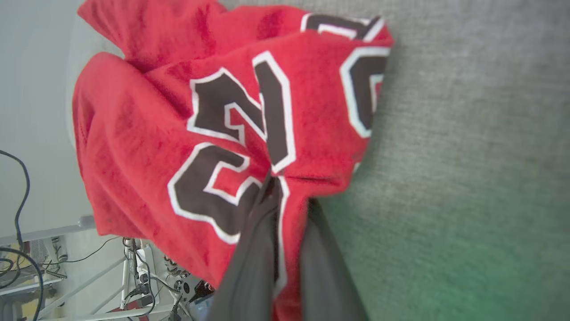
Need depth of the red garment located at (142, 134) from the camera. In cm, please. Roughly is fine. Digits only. 11
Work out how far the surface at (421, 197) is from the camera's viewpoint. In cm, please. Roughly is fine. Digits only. 7
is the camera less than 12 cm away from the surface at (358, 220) Yes.
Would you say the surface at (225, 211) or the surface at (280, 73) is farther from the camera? surface at (225, 211)
